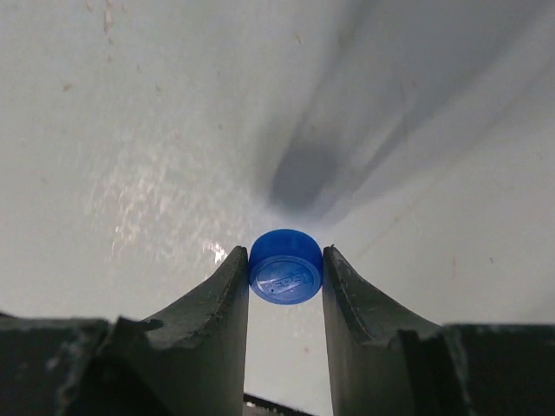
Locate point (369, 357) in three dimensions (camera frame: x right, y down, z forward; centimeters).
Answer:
(1.6, 2.6, 6.4)

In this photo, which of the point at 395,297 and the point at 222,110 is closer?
the point at 222,110

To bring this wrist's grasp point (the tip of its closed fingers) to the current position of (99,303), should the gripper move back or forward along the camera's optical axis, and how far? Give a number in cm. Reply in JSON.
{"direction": "forward", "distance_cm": 5.7}

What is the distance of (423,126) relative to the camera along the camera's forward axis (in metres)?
0.131

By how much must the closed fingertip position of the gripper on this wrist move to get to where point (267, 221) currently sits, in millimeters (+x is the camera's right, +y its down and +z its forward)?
(-8, -12, 14)

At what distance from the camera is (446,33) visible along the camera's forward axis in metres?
0.112

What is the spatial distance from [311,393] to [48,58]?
24.7 cm

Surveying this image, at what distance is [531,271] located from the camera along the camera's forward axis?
0.571 feet

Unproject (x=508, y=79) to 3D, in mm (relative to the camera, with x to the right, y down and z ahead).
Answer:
(76, -42, 119)

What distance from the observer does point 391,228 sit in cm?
16.2

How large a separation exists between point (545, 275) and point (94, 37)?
0.702 ft

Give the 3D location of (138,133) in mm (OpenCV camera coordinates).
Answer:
(-51, -28, 140)

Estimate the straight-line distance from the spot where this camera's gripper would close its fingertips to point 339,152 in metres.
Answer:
0.044

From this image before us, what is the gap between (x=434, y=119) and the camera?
12.9 centimetres

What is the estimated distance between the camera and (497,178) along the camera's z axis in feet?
0.469

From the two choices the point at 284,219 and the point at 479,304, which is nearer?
the point at 284,219

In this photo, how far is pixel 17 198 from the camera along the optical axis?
6.39 inches

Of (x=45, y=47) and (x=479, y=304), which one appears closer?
(x=45, y=47)

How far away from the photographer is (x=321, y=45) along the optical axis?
11.6cm

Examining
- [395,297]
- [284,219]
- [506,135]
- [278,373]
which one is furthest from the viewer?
[278,373]

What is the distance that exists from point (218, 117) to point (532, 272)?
16.2cm

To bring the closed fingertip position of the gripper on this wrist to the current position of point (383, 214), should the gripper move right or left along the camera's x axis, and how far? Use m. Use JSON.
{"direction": "right", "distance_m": 0.041}

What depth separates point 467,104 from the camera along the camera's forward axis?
125mm

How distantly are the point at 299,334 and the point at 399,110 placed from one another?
0.464 feet

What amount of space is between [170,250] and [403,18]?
135mm

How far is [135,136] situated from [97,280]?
0.093 metres

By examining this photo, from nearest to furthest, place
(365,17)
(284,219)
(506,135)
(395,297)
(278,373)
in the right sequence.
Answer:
(365,17)
(506,135)
(284,219)
(395,297)
(278,373)
